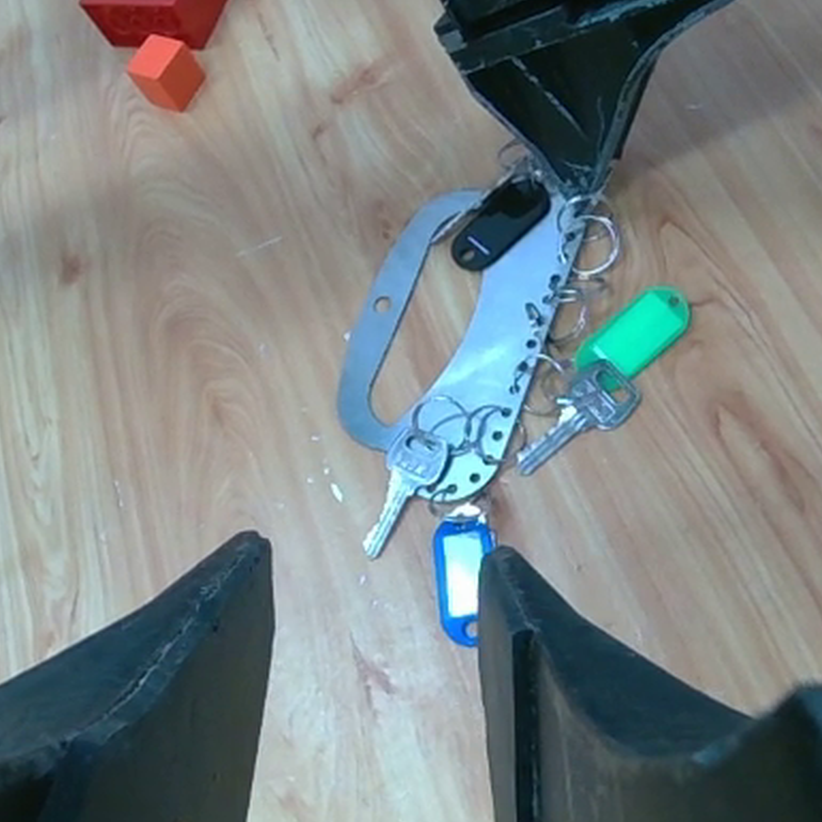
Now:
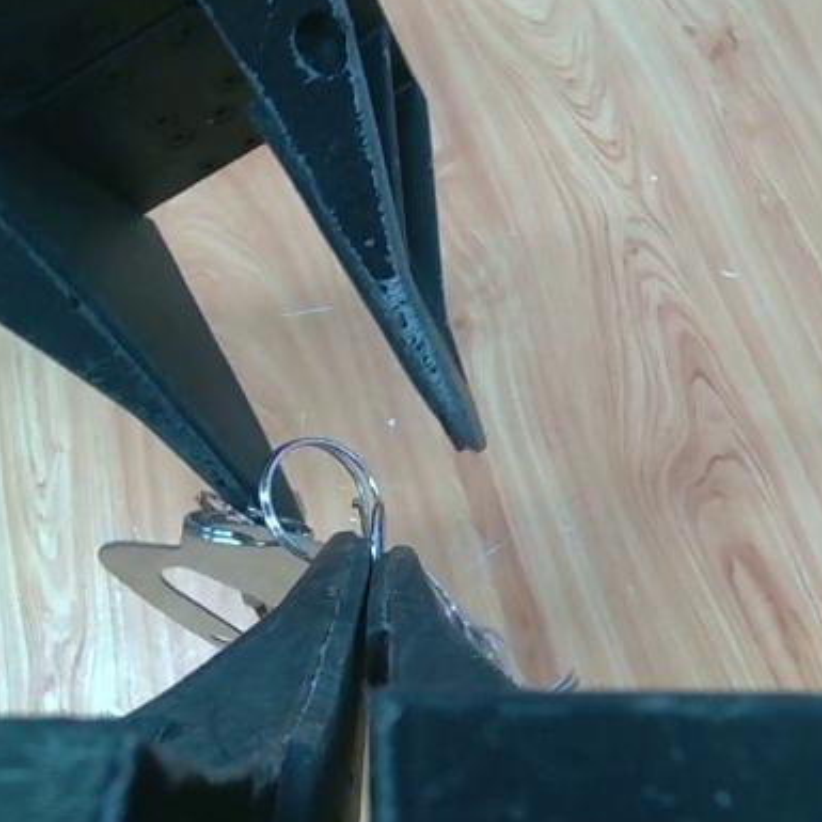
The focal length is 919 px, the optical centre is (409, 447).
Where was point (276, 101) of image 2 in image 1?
moved
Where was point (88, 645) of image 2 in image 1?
[81, 600]
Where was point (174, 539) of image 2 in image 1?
[150, 487]
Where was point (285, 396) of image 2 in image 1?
[244, 331]
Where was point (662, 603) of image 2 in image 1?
[641, 470]
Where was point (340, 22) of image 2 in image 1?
moved
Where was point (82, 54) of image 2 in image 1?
moved
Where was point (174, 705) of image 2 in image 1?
on the gripper
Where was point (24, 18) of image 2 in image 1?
out of view
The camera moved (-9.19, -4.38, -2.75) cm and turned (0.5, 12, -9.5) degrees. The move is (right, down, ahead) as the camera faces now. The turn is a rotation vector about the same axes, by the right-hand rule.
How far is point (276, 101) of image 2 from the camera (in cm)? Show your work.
Same point in image 1: it moved, so can't triangulate
Depth by eye ≈ 13.2 cm
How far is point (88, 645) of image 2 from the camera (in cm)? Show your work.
Same point in image 1: (81, 600)
Lens distortion: small
Corrected for the turn = (81, 600) rotated by (-0.5, -12, 9.5) degrees = (-182, 546)
Disparity in x = -182 - 88 = -270 px
Pixels from centre = -182 - 409 = -591 px
Depth = (focal length × move right - pixels from centre × move ahead) / disparity = (919 × (-9.19) - (-591) × (-2.75)) / (-270) = (-8445.61 - 1625.25) / (-270) = -10070.86 / (-270) = 37.3 cm
